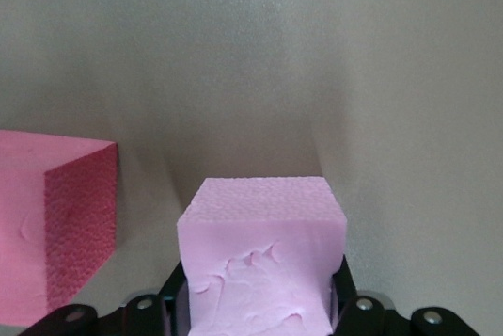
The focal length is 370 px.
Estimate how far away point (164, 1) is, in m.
0.168
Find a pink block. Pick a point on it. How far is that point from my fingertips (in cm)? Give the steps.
Where the fingertips would meet: pixel (264, 284), depth ≈ 16.4 cm
Pink block: pixel (261, 240), depth ≈ 13.1 cm
Forward = object depth - fingertip depth = 13.1 - 16.4 = -3.3 cm
Right of the fingertips ≈ 0.1 cm
Down from the fingertips ≈ -2.8 cm
Straight-line distance = √(forward² + right² + down²) = √((-3.3)² + 0.1² + (-2.8)²) = 4.3 cm
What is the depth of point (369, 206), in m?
0.190
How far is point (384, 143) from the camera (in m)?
0.185
